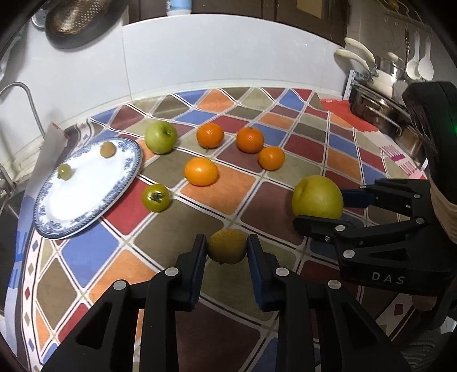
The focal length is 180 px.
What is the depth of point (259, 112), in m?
0.371
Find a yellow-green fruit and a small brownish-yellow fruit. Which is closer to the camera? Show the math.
Yellow-green fruit: at (227, 243), depth ≈ 11.0 cm
Small brownish-yellow fruit: at (108, 149), depth ≈ 23.6 cm
Depths: 11.0 < 23.6
Closer: yellow-green fruit
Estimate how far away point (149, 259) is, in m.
0.142
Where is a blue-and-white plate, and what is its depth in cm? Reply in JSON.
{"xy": [76, 195], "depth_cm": 18.8}
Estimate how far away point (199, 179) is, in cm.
19.2
